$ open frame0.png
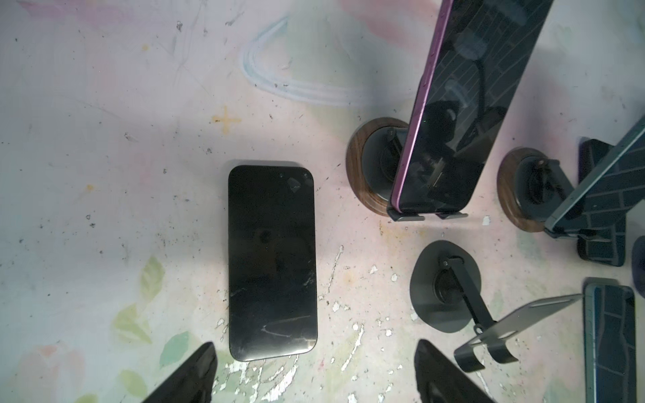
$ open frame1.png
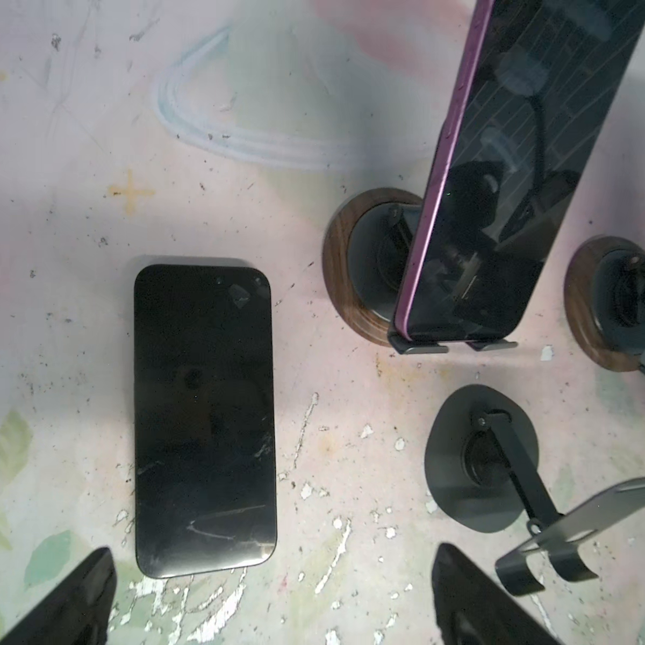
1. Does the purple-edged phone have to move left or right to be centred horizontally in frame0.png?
left
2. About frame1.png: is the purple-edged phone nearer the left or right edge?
right
